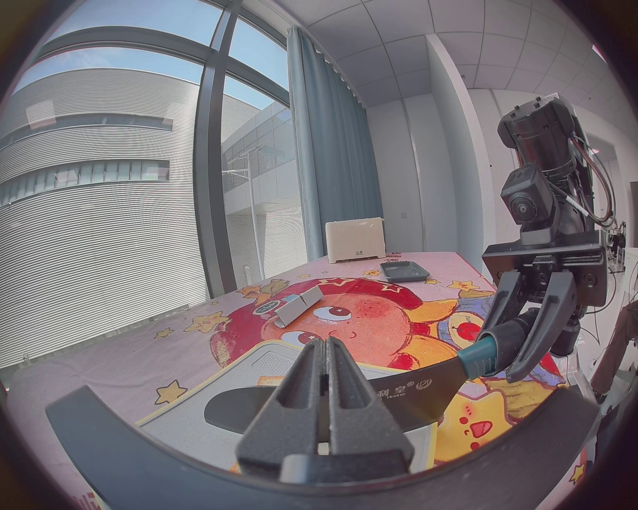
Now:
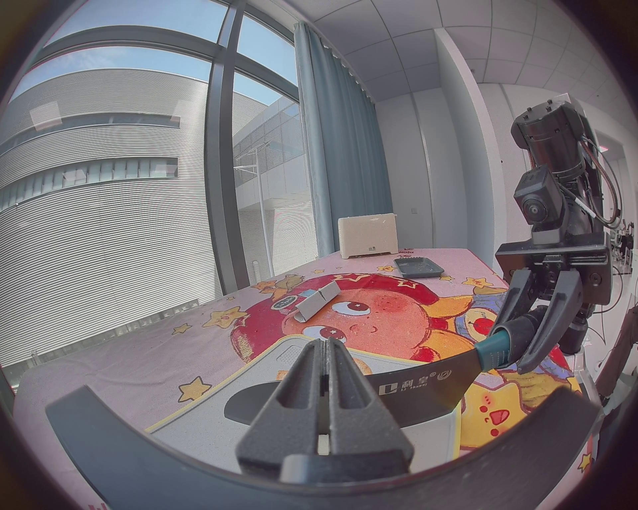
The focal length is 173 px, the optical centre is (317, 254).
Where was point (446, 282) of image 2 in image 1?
[431, 285]
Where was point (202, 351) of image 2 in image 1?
[181, 356]
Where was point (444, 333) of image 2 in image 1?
[425, 339]
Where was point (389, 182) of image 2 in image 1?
[379, 187]
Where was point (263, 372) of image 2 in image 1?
[238, 377]
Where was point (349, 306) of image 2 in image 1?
[330, 311]
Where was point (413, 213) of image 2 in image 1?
[403, 218]
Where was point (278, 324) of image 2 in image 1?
[258, 329]
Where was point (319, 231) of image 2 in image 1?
[307, 235]
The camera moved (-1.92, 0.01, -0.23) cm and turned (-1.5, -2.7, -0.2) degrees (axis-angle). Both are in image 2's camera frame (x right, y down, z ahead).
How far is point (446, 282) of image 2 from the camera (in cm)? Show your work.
Same point in image 1: (431, 285)
Lens distortion: too large to triangulate
Estimated depth ≈ 31.8 cm
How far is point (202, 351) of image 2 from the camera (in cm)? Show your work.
Same point in image 1: (181, 356)
Lens distortion: too large to triangulate
Estimated depth ≈ 18.7 cm
